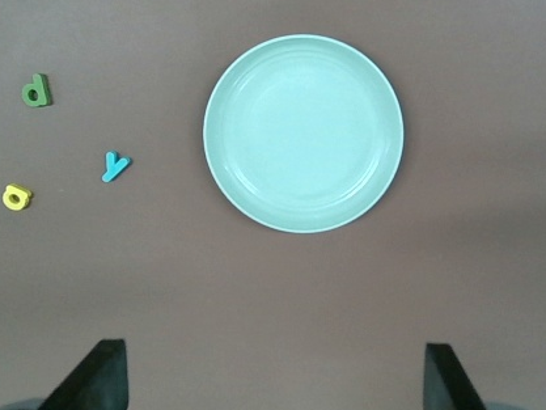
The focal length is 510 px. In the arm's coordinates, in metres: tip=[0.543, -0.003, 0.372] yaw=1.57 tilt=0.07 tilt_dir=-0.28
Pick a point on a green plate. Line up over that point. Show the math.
Green plate: at (303, 134)
Where the gripper would land: (306, 160)
Gap right in the picture ≈ -0.004 m
Gap up in the picture ≈ 0.027 m
Picture right, in the arm's axes = (cos(yaw), sin(yaw)) = (cos(1.57), sin(1.57)) = (0.001, 1.000)
Picture up, in the arm's axes = (-sin(yaw), cos(yaw)) = (-1.000, 0.001)
Move = gap right · picture right + gap up · picture up = -0.004 · (0.001, 1.000) + 0.027 · (-1.000, 0.001) = (-0.027, -0.004) m
Goal = tip + move = (0.543, -0.003) + (-0.027, -0.004) = (0.516, -0.007) m
Length of the move = √((-0.027)² + (-0.004)²) = 0.027 m
Already lined up (within 0.02 m)? 0.027 ≥ 0.02, so no
